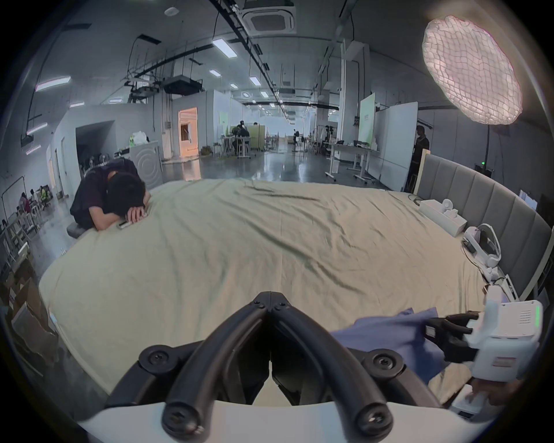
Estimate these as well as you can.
farther one between point (236, 187) and point (372, 162): point (372, 162)
proximity winner point (399, 244) vs point (180, 148): point (399, 244)
estimated depth of point (174, 194): 79 cm
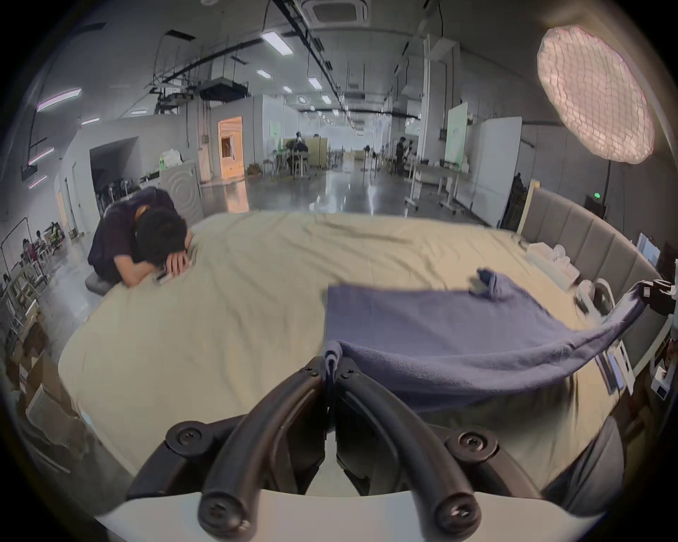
farther one between point (194, 166) and point (453, 230): point (194, 166)
proximity winner point (450, 143) vs point (302, 100): point (450, 143)
estimated depth of point (244, 181): 523 cm
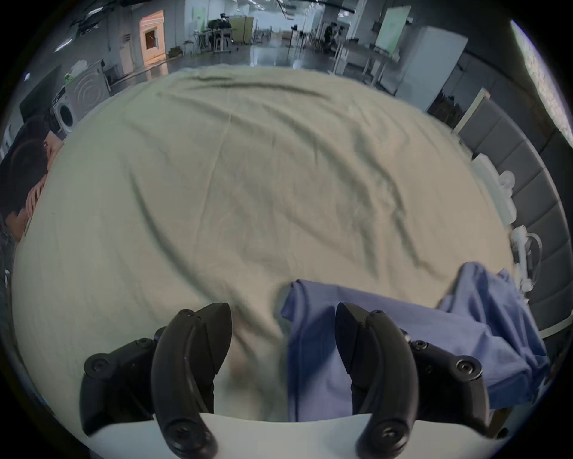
farther one between point (422, 318) and point (394, 159): point (394, 159)
proximity winner point (385, 154) vs point (264, 159): point (264, 159)
estimated depth of point (241, 332): 10 cm
